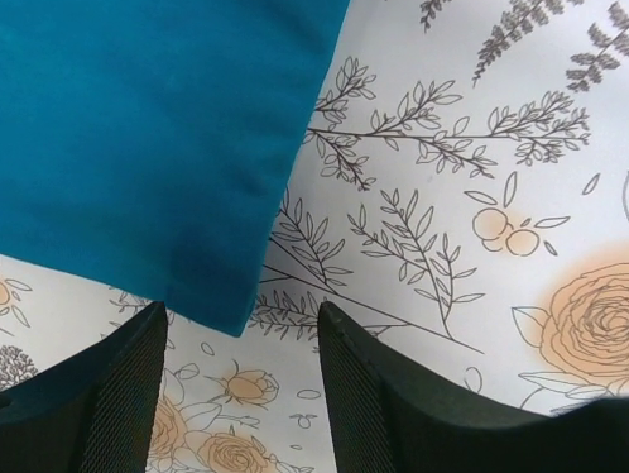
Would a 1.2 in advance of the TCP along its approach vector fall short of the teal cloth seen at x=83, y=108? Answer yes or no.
yes

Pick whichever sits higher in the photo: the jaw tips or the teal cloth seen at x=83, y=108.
the teal cloth seen at x=83, y=108

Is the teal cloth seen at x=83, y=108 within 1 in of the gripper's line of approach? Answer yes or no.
no

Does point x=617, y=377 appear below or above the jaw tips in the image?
below

